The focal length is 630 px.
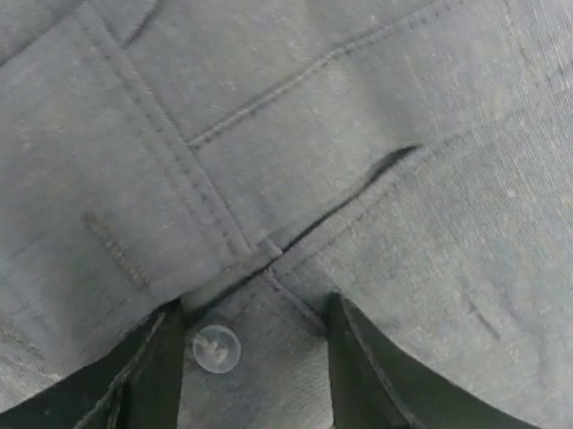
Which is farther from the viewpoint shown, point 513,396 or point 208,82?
point 513,396

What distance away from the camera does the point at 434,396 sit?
8.7cm

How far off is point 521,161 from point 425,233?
26mm

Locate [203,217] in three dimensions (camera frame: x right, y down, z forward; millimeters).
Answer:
(-18, 1, 133)

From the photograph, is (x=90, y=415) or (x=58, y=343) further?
(x=58, y=343)

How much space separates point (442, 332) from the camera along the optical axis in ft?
0.500

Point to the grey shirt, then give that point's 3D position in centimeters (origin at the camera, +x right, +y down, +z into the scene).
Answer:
(61, 171), at (-4.6, -0.9, 12.7)

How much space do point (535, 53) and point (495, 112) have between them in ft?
0.045

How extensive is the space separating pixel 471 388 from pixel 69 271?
0.104 metres

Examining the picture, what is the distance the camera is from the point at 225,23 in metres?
0.120

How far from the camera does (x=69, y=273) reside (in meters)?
0.135

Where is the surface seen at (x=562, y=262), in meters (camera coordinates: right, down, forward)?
(0.065, 0.011, 0.149)

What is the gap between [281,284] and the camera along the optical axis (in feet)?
0.468

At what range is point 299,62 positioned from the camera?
125mm

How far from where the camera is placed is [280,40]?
123 mm

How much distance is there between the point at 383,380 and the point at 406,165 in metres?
0.057

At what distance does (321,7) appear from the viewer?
0.122 meters

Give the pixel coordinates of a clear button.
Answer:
(214,348)

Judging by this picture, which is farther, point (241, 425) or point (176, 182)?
point (241, 425)
